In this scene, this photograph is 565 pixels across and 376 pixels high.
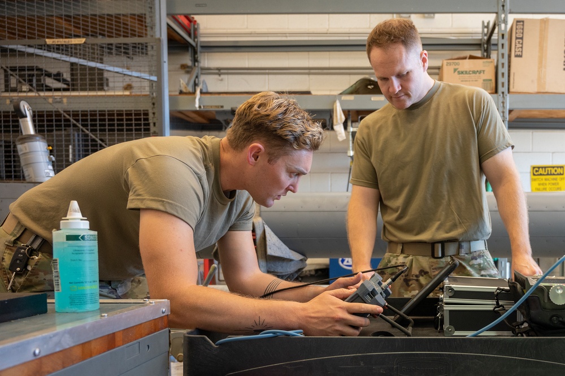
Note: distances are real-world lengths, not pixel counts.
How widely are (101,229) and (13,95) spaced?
194cm

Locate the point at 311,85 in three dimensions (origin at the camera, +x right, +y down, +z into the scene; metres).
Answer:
(0.22, -0.80, 3.77)

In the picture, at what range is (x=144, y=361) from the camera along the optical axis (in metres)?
0.61

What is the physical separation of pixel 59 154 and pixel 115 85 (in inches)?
29.2

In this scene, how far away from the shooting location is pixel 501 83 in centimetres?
261

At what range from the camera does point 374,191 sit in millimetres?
1507

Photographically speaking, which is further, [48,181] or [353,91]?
[353,91]

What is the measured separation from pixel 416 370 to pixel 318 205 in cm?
157

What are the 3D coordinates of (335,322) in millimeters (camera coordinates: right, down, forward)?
(86, 218, 789)

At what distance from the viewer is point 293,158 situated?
40.5 inches

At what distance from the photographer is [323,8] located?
8.19 ft

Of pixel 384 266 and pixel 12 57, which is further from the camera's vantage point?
pixel 12 57

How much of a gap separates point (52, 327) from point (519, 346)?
560mm

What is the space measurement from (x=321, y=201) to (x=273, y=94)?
1181 mm

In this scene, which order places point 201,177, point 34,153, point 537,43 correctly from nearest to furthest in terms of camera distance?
point 201,177 < point 34,153 < point 537,43

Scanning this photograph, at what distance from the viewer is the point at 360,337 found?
633mm

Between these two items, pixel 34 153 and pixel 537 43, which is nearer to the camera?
pixel 34 153

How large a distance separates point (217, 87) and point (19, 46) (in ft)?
4.68

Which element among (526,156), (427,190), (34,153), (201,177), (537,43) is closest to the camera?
(201,177)

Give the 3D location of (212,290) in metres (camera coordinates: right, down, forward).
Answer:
(-0.12, 0.18, 0.83)

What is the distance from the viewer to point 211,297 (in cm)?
81

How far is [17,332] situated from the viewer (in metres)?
0.47

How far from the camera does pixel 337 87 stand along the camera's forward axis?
376 centimetres
